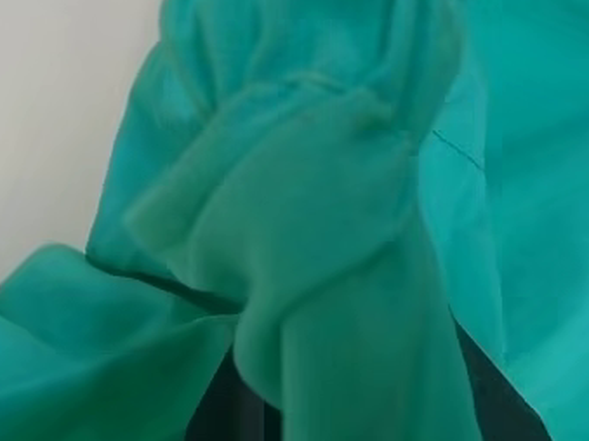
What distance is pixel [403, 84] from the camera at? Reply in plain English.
The camera is 7.2 centimeters from pixel [403, 84].
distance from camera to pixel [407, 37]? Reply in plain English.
Somewhere near 7.3 centimeters.
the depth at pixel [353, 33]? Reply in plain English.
Depth: 7.2 centimeters.
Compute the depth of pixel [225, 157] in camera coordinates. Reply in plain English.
The depth is 6.7 centimeters.
